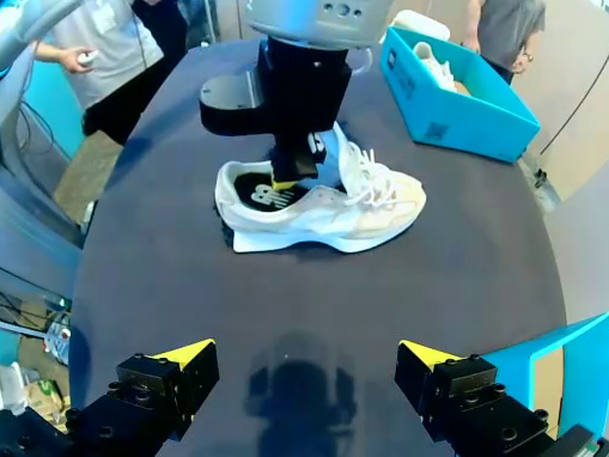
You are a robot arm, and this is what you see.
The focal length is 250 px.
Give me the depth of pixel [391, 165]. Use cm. It's about 42.4 cm away.
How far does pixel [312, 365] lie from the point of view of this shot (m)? About 0.278 m.
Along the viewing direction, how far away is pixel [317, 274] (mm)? Looks like 332 mm.
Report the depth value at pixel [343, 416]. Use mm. 245 mm.
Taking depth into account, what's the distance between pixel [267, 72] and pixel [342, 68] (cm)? That's roughly 5.5 cm.
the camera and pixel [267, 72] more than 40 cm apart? no
